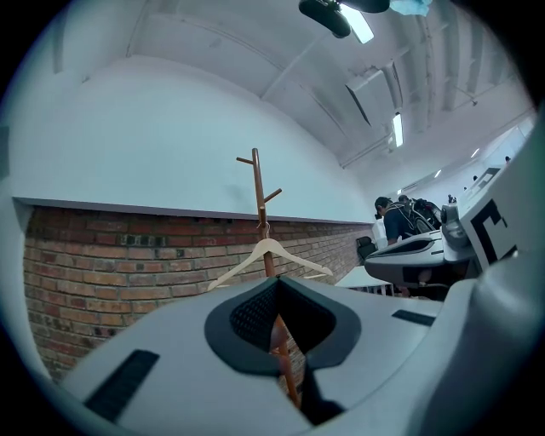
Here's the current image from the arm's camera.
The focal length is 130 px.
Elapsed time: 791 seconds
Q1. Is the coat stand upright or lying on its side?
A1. The coat stand is upright.

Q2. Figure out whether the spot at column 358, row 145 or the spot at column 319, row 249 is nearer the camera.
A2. The spot at column 319, row 249 is nearer.

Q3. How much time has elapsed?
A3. 791 seconds have elapsed.

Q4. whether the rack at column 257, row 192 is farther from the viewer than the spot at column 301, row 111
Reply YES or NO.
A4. NO

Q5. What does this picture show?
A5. A fisheye view from a gripper shows a wooden coat stand with a hanger on it in front of a wall that is brick below and white above, with people in the background at the right.

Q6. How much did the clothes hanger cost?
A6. The photo can't tell us what the hanger cost.

